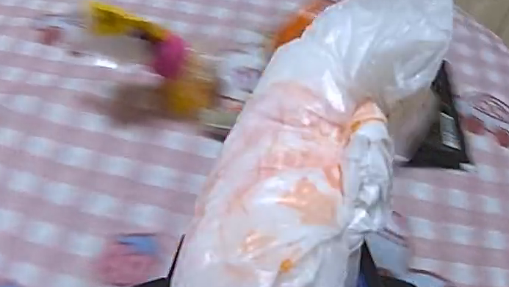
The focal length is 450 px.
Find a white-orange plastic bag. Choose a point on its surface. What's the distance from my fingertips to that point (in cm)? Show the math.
Where the fingertips would meet: at (268, 251), depth ≈ 13.1 cm
White-orange plastic bag: at (300, 183), depth ≈ 9.6 cm
Forward = object depth − fingertip depth = 9.6 − 13.1 = -3.5 cm
Right of the fingertips ≈ 0.7 cm
Down from the fingertips ≈ -2.4 cm
Total distance = √(forward² + right² + down²) = √((-3.5)² + 0.7² + (-2.4)²) = 4.3 cm
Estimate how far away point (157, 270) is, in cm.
19.9
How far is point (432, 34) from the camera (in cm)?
11.7
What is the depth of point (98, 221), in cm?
20.9
